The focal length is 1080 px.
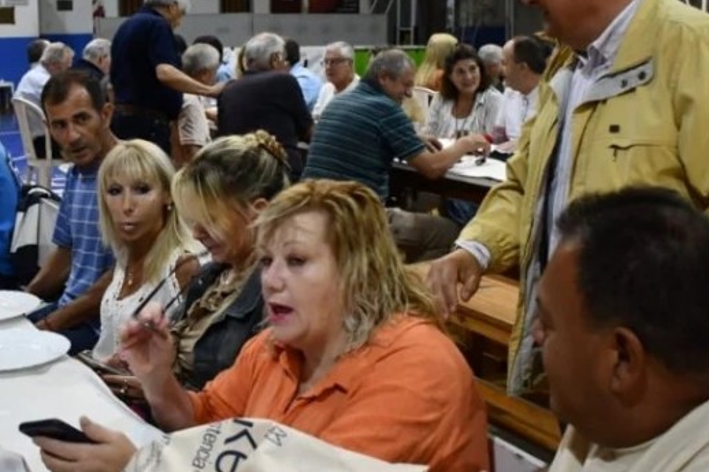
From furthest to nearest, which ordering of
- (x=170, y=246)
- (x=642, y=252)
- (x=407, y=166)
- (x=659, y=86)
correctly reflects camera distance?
(x=407, y=166)
(x=170, y=246)
(x=659, y=86)
(x=642, y=252)

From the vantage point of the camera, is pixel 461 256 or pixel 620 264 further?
pixel 461 256

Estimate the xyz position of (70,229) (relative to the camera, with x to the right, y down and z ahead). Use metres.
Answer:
(-0.95, -0.02, 3.55)

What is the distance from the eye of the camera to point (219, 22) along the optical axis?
57.8 ft

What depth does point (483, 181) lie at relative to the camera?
17.5 feet

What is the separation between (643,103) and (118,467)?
3.84 feet

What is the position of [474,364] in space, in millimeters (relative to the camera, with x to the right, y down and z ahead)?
(468, 506, 4334)

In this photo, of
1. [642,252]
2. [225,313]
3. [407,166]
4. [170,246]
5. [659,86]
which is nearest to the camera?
[642,252]

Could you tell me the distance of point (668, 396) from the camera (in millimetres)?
1186

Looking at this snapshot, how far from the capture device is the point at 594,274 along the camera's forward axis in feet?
3.90

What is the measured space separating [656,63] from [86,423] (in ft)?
4.01

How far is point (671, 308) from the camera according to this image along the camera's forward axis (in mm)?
1156

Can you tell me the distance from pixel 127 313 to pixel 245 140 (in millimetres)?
626

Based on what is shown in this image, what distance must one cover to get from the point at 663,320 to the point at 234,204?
1452 millimetres

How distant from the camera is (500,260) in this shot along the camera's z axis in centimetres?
247

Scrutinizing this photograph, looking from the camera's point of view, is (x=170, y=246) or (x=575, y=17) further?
(x=170, y=246)

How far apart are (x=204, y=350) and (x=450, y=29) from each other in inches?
721

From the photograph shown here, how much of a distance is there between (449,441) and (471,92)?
511cm

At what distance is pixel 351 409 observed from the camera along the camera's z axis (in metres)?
1.73

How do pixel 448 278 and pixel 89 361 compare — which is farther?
pixel 89 361

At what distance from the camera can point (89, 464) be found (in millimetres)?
1666

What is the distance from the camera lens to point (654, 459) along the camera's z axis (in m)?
1.19

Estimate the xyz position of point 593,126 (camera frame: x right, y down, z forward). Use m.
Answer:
(0.47, -0.22, 2.17)
